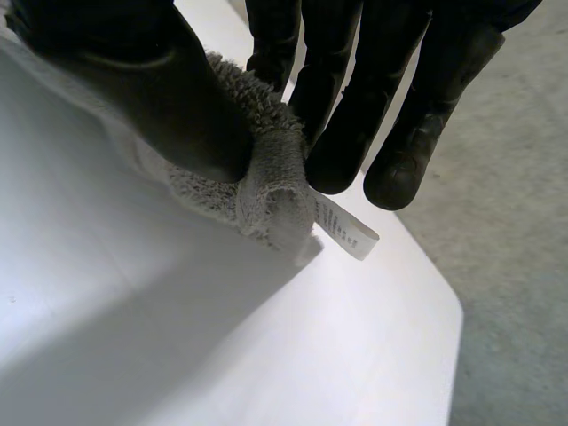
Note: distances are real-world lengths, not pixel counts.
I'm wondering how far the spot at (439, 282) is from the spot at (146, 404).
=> ~58.5 cm
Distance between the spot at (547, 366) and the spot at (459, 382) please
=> About 17.0 cm, straight-line.
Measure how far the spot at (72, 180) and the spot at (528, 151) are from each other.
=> Roughly 64.4 cm.
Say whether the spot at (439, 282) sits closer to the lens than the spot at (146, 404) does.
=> No.
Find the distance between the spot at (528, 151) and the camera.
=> Looks like 56.5 cm.
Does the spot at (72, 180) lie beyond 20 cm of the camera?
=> Yes.
